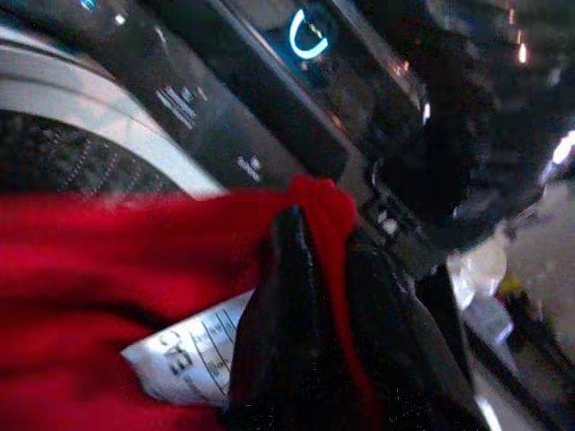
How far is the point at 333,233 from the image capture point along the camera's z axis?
0.244 feet

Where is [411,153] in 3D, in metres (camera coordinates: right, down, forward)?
(0.096, -0.045, 0.283)

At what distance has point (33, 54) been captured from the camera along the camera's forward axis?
303mm

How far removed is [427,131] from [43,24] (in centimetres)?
31.6

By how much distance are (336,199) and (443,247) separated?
0.860 feet

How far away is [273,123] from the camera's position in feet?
1.016

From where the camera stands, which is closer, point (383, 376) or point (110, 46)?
point (383, 376)

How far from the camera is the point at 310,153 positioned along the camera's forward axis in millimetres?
312

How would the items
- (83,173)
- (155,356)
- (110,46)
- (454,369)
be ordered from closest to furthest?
(454,369) → (155,356) → (110,46) → (83,173)

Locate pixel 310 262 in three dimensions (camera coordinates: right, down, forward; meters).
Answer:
(0.004, 0.009, 0.067)

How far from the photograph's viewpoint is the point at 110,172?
423 mm

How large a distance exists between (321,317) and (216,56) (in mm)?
281

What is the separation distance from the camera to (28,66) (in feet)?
1.009

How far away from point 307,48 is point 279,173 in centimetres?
10.7

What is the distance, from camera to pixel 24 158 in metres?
0.413

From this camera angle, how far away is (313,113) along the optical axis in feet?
0.974

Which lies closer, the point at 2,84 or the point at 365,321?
the point at 365,321

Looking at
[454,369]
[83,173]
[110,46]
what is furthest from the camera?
[83,173]

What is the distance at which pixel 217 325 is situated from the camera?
101mm

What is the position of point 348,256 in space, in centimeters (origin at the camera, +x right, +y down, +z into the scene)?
(1.2, 0.9, 7.0)

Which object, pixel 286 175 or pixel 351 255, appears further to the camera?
pixel 286 175

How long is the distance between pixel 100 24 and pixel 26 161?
0.713ft

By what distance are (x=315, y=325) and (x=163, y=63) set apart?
30.5cm
